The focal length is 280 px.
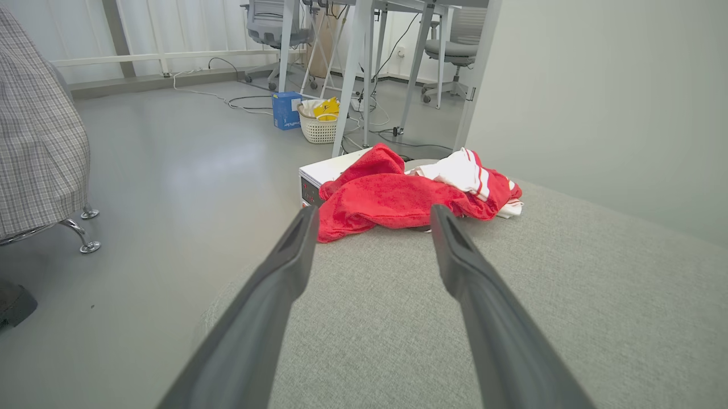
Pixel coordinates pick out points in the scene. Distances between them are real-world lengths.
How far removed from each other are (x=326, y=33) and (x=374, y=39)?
0.437m

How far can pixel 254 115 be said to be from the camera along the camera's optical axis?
6.330 ft

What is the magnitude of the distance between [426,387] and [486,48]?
70.4 cm

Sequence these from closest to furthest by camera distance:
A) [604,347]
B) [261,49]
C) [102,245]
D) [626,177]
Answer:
[604,347]
[626,177]
[102,245]
[261,49]

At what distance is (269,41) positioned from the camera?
2.319 metres

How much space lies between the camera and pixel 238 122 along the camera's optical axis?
1.784m

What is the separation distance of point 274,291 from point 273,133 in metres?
1.709

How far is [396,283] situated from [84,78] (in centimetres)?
284.7

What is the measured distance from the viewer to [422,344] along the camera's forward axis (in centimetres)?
22.5

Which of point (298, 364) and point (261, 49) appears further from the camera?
point (261, 49)

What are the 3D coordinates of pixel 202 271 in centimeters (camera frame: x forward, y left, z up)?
(76.8, 44.7, -21.6)

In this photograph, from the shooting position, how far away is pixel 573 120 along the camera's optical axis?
0.592m

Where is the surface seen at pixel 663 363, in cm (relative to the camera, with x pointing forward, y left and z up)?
(20.4, -24.1, -13.5)

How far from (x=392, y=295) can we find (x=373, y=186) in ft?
0.449

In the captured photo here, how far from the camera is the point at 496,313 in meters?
0.062

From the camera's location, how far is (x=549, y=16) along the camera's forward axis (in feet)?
1.799

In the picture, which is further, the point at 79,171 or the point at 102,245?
the point at 102,245

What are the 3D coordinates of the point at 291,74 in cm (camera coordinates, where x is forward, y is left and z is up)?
(273.2, 70.3, 119.7)

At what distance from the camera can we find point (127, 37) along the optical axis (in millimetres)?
2015

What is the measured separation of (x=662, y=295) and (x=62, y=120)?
1.023 meters

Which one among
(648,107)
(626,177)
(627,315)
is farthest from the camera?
(626,177)

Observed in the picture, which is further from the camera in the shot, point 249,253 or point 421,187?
point 249,253

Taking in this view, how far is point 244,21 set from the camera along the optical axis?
2.600 m
